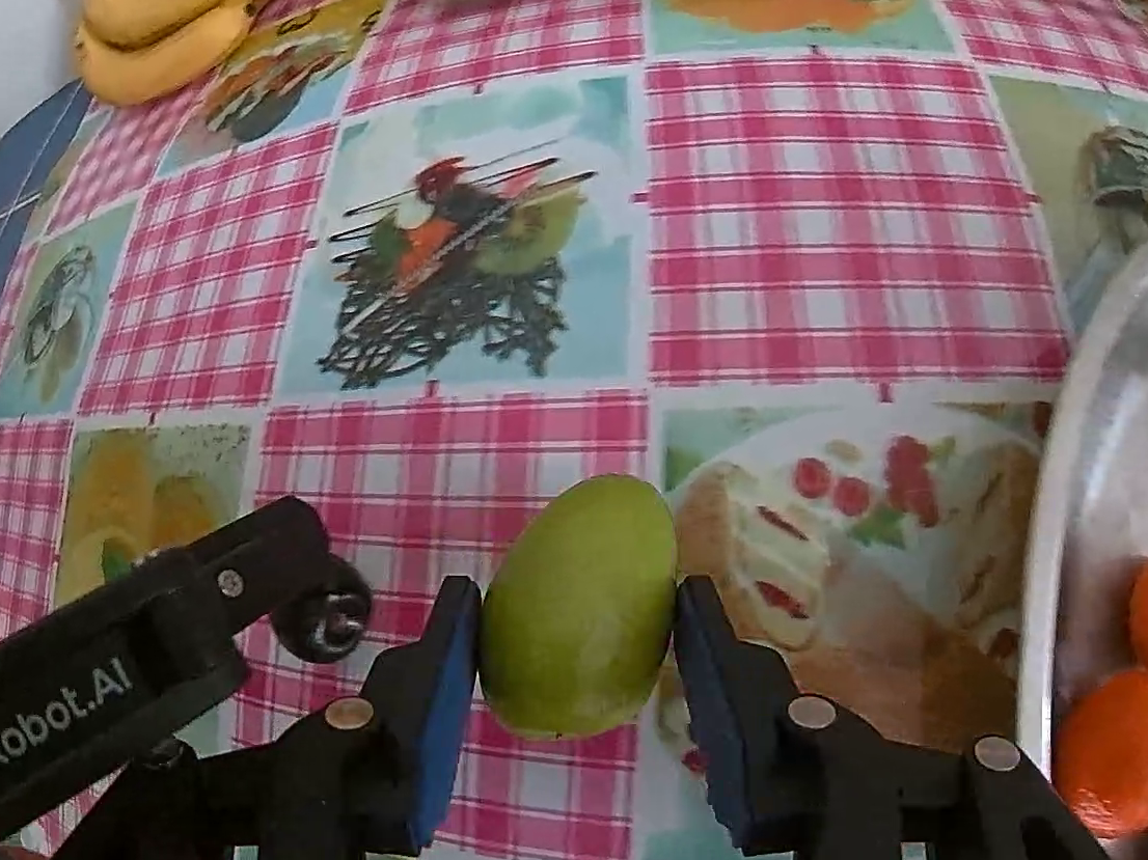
- Tell me how long the large green fruit seen at 576,609 is, end to end. Report lengths in cm. Digits only.
= 4.9
- To pick up the large green fruit seen at 576,609, how wide is it across? Report lengths in cm. Digits only.
= 3.4
- Estimate the distance between the camera and the large green fruit seen at 576,609. Report lengths in cm. Digits only.
= 10.7
